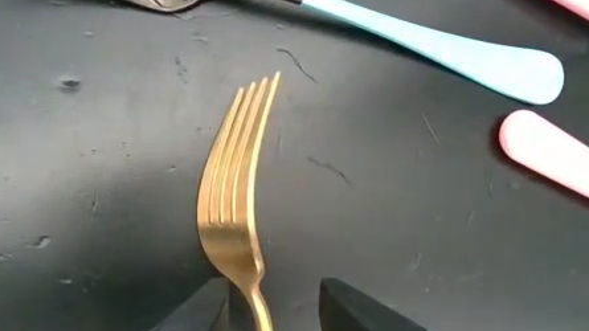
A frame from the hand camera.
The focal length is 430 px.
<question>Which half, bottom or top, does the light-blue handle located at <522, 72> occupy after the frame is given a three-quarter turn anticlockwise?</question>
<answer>Bottom.</answer>
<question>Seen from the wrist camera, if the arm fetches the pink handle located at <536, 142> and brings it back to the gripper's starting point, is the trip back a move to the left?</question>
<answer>Yes.</answer>
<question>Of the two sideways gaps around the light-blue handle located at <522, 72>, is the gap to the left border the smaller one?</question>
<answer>No.</answer>
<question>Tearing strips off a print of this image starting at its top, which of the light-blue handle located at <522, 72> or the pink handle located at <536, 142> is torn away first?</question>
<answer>The light-blue handle.</answer>
